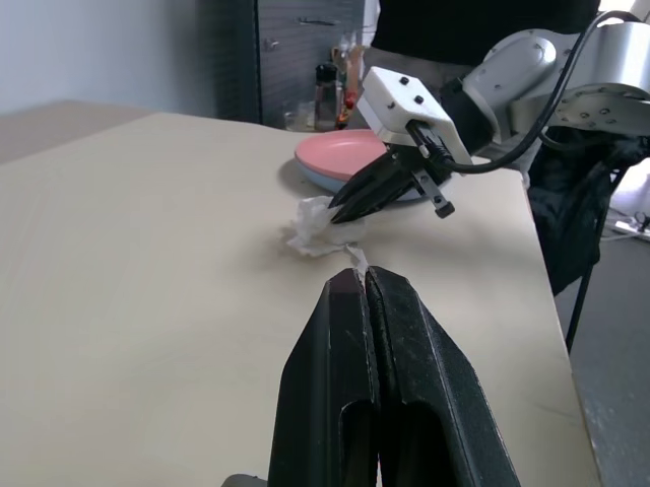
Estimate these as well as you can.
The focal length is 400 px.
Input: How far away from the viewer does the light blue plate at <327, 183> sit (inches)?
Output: It's 16.4 inches away.
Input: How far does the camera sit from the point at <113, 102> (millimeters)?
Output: Estimated at 835 millimeters.
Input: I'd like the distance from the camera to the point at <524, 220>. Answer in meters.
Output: It's roughly 0.405 meters from the lens.
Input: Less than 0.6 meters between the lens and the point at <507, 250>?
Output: yes
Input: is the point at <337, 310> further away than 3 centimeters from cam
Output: yes
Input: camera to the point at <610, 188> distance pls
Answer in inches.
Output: It's roughly 36.8 inches from the lens.
